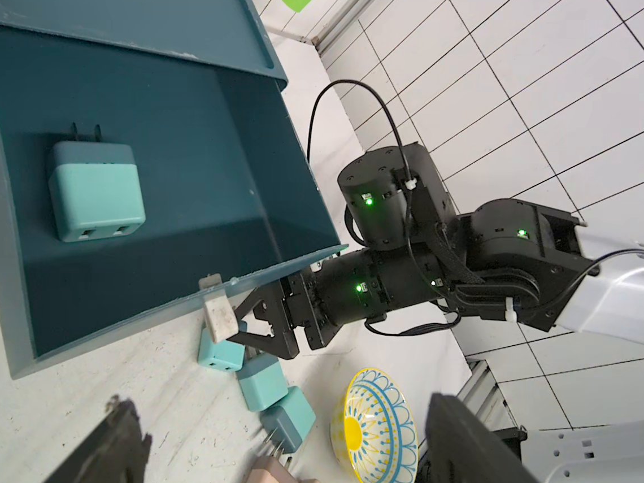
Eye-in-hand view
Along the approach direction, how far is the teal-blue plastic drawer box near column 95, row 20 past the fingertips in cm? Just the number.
13.8
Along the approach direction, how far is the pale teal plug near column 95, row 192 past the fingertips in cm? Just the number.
10.9
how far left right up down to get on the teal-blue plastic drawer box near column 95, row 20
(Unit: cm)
left by 8.7, up by 7.6
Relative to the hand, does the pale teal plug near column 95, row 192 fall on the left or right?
left
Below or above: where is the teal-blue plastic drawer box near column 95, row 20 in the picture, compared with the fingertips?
above
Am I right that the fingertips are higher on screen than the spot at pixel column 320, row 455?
yes
